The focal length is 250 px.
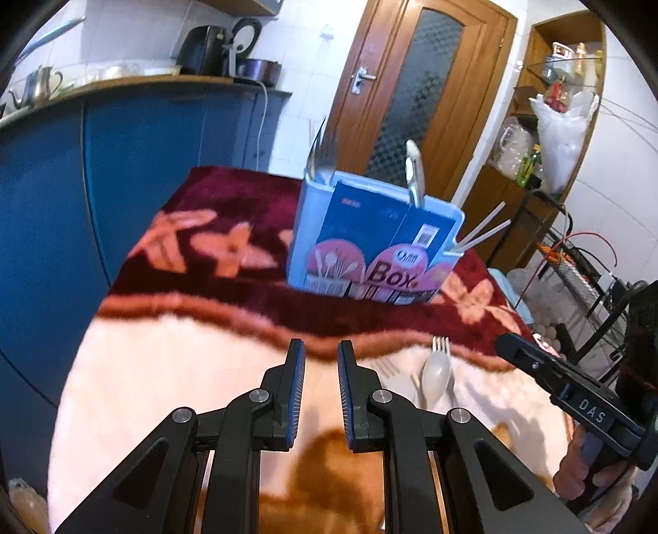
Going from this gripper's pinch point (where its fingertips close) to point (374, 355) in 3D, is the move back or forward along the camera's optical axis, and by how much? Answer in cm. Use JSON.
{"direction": "forward", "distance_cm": 8.5}

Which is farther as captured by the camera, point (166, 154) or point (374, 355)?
point (166, 154)

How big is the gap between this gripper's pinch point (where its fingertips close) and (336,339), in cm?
9.1

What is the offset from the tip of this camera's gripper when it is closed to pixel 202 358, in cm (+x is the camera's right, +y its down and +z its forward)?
(-9.1, 2.4, 4.0)

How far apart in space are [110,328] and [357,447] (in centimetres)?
21.3

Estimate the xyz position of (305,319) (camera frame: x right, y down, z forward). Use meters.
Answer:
(-0.016, 0.035, 0.228)

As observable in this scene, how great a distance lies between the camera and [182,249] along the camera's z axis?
0.26 metres

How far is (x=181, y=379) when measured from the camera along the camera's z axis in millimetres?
153

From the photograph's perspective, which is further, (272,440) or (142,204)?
(142,204)

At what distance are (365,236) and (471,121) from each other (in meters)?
1.48

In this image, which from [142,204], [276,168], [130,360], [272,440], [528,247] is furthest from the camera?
[276,168]

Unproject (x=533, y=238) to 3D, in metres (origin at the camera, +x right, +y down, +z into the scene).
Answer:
(0.542, -0.110, 0.481)

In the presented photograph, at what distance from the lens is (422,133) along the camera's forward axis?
1199mm

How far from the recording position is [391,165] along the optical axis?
1.36 metres

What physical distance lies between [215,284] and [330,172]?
151 mm

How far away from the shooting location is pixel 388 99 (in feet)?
3.64

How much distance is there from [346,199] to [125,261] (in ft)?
0.83

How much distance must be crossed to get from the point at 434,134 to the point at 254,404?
1.57 metres

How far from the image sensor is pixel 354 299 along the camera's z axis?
26.6cm

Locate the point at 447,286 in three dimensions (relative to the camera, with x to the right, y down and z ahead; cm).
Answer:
(19.4, 0.8, 36.4)

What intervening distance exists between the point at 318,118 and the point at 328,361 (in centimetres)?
148.0

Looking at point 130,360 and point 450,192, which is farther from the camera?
point 450,192

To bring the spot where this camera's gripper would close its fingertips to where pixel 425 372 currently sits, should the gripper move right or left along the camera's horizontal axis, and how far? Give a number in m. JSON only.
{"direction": "right", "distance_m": 0.092}

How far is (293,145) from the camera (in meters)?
1.40

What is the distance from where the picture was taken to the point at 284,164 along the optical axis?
1.48 m

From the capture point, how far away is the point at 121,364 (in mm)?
140

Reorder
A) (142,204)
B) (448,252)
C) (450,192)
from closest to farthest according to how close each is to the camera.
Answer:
(448,252), (142,204), (450,192)
